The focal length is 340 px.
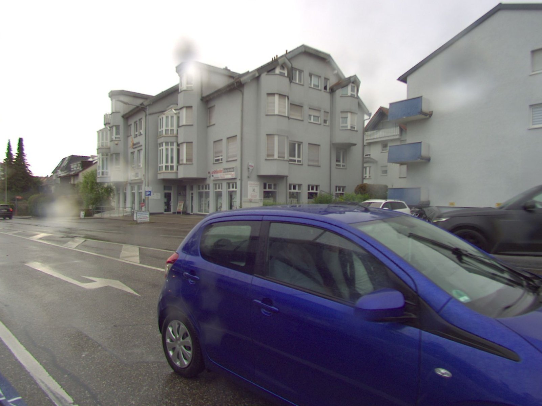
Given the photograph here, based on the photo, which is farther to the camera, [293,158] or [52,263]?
[293,158]

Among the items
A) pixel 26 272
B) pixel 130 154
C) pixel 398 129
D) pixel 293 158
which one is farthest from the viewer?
pixel 398 129

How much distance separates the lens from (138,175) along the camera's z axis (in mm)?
30403

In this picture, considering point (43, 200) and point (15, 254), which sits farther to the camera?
point (43, 200)

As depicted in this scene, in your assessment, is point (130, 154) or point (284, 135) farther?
point (130, 154)

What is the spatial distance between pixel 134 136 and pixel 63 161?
55.4 m

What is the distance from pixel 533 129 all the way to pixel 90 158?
73349mm

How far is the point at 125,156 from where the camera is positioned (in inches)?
1320

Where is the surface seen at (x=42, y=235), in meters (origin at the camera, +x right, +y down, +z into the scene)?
(-11.11, 1.52, 15.96)

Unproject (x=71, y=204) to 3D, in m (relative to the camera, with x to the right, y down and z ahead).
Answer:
(-27.16, 0.17, 44.74)

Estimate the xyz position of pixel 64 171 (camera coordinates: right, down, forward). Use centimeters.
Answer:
(-4339, -648, 6916)

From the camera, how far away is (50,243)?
489 inches

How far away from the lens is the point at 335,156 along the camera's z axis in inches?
1152

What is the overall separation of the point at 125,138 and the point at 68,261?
91.8 ft

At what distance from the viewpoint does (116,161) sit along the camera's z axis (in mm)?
35166

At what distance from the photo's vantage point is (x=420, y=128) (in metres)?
21.4

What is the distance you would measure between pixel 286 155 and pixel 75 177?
160 feet

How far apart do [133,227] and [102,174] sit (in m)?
19.1

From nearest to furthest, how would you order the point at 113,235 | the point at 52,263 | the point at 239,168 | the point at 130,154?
the point at 52,263 → the point at 113,235 → the point at 239,168 → the point at 130,154

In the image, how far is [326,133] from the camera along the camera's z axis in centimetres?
2851

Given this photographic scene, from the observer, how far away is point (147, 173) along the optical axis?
2931 centimetres

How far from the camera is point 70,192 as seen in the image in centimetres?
4722

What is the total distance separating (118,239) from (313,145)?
18.0m
